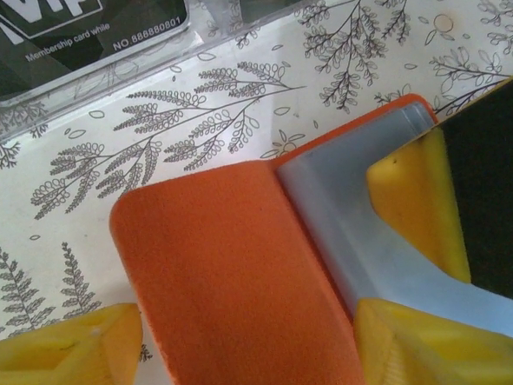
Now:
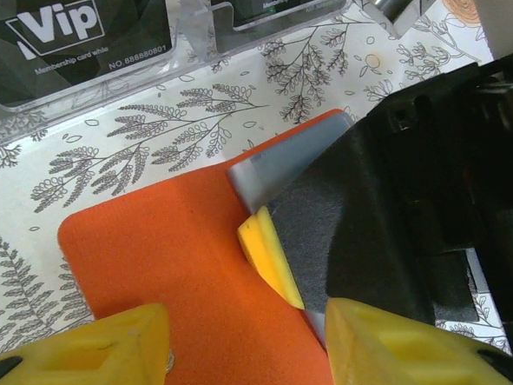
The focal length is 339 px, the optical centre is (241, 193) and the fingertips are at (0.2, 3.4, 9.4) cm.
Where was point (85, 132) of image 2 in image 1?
[89, 126]
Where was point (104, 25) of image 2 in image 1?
out of view
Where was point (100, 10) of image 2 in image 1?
out of view
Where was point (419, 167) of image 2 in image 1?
out of view
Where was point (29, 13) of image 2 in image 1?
out of view
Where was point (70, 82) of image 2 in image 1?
[70, 68]
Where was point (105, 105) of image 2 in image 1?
[112, 93]
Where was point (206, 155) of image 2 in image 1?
[228, 150]
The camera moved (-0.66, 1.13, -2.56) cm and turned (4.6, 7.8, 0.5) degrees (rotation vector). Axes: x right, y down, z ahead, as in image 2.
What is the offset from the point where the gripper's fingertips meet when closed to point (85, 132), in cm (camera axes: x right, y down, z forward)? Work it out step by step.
Same point in image 1: (89, 126)
Lens distortion: small
With the camera's turn undone = (89, 126) rotated by (-4.6, -7.8, -0.5) degrees = (32, 152)
Shift in x = 32 − 85 = -53 px
Pixels from centre = 32 − 241 = -209 px
Depth = (focal length × move right − pixels from centre × move ahead) / shift = (339 × (-0.66) − (-209) × (-2.56)) / (-53) = (-223.74 − 535.04) / (-53) = -758.78 / (-53) = 14.3 cm
Right of the camera = (x − centre x) × depth / focal length = (85 − 241) × 14.3 / 339 = -6.6 cm
Down from the camera = (y − centre y) × depth / focal length = (132 − 193) × 14.3 / 339 = -2.6 cm
From the fingertips = (right, down, depth) − fingertips = (-6.6, -2.6, 14.3) − (0.2, 3.4, 9.4) = (-6.8, -6.0, 4.9) cm
Between the fingers? no
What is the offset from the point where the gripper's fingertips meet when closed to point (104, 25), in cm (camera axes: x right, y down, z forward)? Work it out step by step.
Same point in image 1: out of view, so can't triangulate
Estimated depth ≈ 13.0 cm
Right of the camera = (x − centre x) × depth / focal length = (104 − 241) × 13.0 / 339 = -5.3 cm
Down from the camera = (y − centre y) × depth / focal length = (25 − 193) × 13.0 / 339 = -6.4 cm
From the fingertips = (right, down, depth) − fingertips = (-5.3, -6.4, 13.0) − (0.2, 3.4, 9.4) = (-5.5, -9.8, 3.6) cm
Between the fingers? no
